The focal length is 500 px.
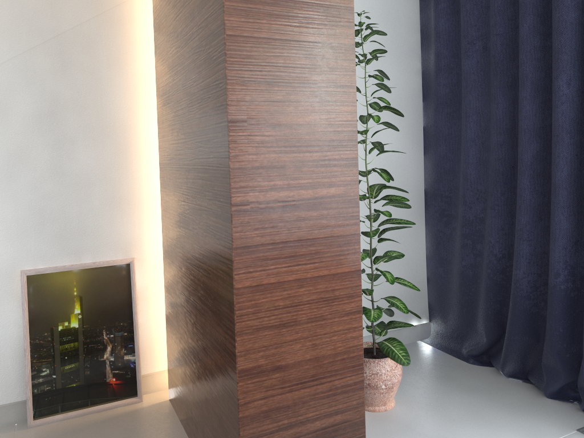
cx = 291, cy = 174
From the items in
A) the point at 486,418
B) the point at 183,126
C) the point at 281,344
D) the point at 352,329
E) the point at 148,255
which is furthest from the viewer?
the point at 148,255

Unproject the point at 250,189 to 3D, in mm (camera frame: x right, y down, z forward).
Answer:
(-127, 47, 1525)

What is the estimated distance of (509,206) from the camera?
2.61 metres

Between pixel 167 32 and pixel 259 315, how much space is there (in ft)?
4.19

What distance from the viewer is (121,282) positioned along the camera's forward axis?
2.47 metres

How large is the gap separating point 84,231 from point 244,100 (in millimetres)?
1327

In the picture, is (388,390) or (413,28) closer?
(388,390)

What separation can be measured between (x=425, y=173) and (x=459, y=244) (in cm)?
49

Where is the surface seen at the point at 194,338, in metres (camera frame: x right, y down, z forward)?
(-0.38, 0.64, 1.97)

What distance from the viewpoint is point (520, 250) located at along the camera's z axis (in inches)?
97.1

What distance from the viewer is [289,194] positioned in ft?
5.20

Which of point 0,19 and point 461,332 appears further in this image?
point 461,332

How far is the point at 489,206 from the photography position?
2671 mm

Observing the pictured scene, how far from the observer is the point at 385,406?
2302 millimetres

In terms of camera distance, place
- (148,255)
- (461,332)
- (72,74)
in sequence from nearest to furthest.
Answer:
(72,74), (148,255), (461,332)

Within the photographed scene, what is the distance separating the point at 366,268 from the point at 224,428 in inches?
59.2

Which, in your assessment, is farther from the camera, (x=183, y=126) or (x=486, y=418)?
(x=486, y=418)

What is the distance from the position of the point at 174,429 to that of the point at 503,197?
6.35ft

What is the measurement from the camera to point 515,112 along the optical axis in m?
2.56

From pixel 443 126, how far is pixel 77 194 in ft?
6.64

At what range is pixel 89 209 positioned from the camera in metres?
2.41

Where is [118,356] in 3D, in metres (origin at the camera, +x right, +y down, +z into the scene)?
(-0.84, 0.88, 2.44)

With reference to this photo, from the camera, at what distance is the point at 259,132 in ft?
5.04
